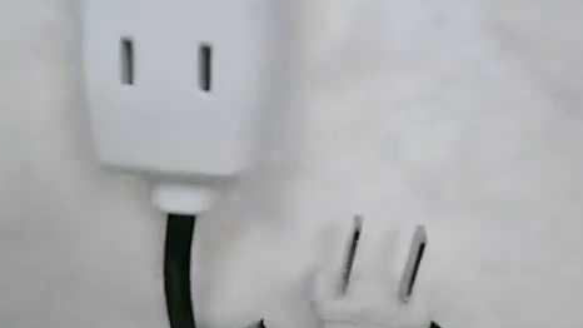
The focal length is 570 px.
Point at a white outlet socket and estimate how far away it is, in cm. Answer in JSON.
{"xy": [177, 53], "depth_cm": 10.5}
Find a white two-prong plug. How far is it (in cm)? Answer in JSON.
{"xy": [369, 303], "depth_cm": 12.5}
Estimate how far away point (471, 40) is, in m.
0.106
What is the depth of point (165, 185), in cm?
11.7
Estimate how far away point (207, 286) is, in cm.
13.0
